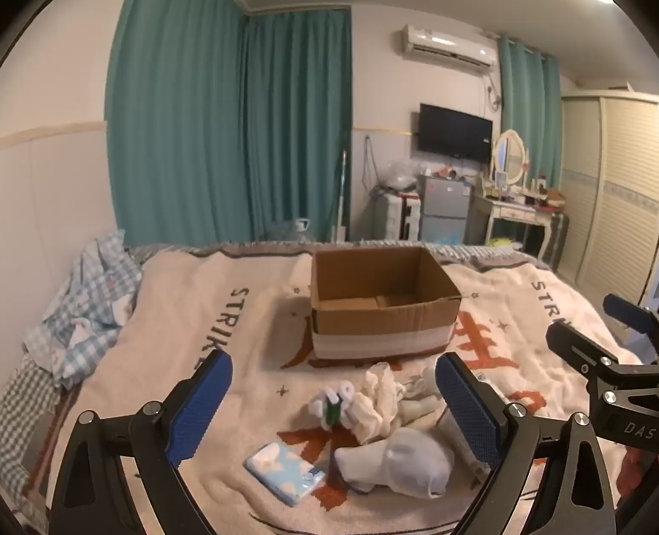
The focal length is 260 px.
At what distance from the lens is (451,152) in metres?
1.946

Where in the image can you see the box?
(383, 301)

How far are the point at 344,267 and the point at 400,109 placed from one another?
2006 mm

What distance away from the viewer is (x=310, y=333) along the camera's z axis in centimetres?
44.5

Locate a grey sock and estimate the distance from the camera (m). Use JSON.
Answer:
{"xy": [398, 461], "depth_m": 0.194}

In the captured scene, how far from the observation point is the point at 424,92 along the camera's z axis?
5.887 ft

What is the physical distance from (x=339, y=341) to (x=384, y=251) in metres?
0.215

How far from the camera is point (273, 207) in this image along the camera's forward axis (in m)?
2.295

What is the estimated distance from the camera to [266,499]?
0.181 meters

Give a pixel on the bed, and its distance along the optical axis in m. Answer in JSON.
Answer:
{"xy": [171, 318], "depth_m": 0.430}

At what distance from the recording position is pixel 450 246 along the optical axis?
0.777m

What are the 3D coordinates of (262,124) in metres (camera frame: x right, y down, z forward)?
(-0.571, -1.225, 1.971)

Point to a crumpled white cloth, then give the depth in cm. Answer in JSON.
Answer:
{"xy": [379, 395], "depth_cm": 27.5}

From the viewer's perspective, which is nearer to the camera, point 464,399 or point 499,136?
point 464,399

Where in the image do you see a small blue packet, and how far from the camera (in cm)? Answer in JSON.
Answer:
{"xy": [285, 473], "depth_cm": 20.8}

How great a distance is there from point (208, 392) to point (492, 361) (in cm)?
42.7

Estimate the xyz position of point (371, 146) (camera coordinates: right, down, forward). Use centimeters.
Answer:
(34.9, -101.9, 203.7)

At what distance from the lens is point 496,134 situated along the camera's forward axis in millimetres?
1857

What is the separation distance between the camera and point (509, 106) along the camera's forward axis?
66.08 inches

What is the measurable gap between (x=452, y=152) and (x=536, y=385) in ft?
7.100

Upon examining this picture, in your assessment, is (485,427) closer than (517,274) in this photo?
Yes
